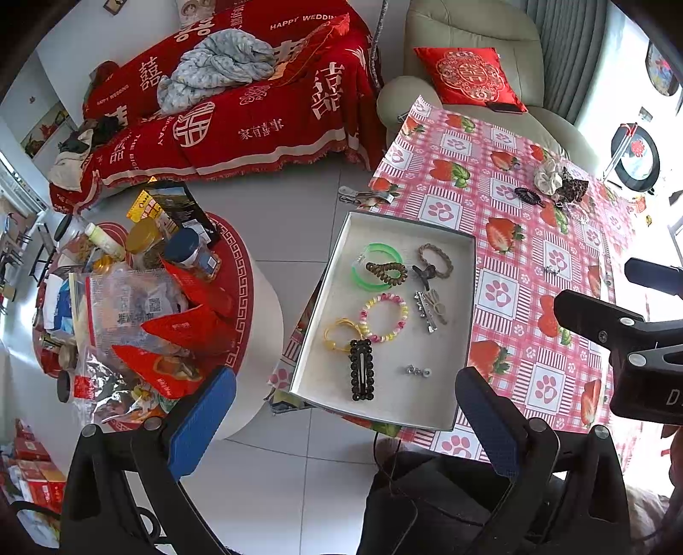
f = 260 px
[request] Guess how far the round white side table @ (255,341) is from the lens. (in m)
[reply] Approximately 0.617 m
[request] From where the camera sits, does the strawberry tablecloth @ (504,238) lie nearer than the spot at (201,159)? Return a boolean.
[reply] True
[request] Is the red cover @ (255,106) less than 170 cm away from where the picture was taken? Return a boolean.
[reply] True
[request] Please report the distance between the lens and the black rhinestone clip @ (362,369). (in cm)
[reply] Approximately 32.6 cm
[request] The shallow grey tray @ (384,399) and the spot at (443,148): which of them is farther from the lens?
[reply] The spot at (443,148)
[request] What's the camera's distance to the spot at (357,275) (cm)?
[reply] Approximately 38.0 cm
